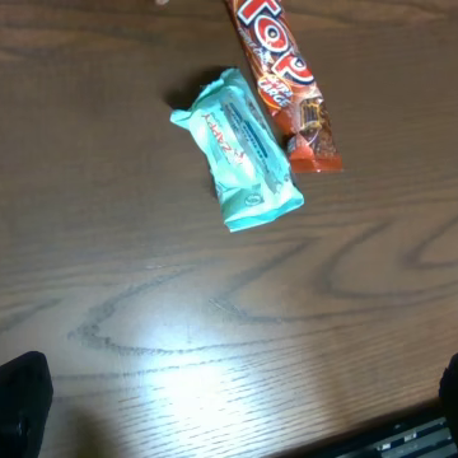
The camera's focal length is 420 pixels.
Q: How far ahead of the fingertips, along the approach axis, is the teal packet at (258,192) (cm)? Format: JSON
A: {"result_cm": 22.4}
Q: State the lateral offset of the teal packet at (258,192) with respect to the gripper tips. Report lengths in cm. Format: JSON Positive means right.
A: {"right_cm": 1.1}
